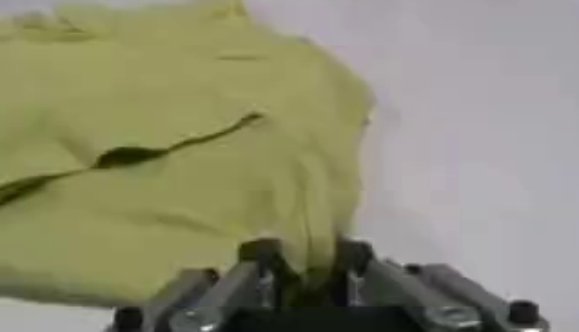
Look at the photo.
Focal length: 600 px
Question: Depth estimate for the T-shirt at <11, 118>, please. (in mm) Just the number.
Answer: 322

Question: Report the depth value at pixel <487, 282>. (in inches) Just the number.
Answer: 9

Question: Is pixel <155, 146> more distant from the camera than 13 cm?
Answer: yes

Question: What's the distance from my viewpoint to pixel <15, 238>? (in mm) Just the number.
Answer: 241

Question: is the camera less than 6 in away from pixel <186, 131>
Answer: no

